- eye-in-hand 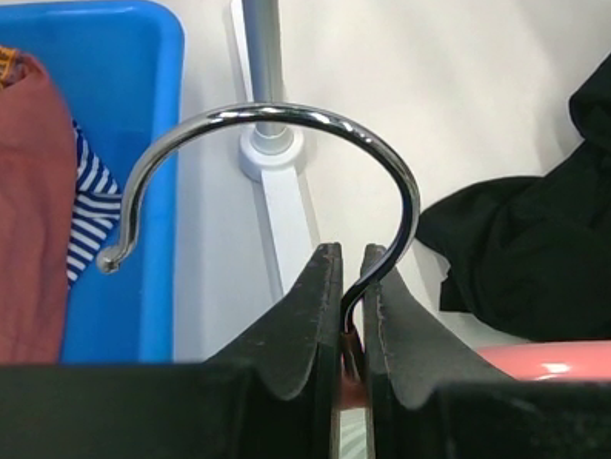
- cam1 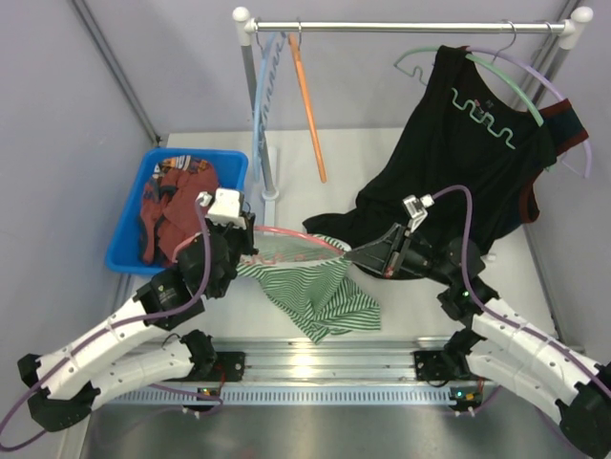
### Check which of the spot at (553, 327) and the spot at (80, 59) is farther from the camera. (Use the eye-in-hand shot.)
spot at (80, 59)

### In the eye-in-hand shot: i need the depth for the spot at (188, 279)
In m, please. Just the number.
0.479

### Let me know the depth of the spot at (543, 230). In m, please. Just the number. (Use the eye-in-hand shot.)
0.428

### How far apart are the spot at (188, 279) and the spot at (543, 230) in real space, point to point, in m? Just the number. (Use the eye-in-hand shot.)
0.272

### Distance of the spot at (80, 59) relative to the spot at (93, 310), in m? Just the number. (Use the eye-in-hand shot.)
0.194

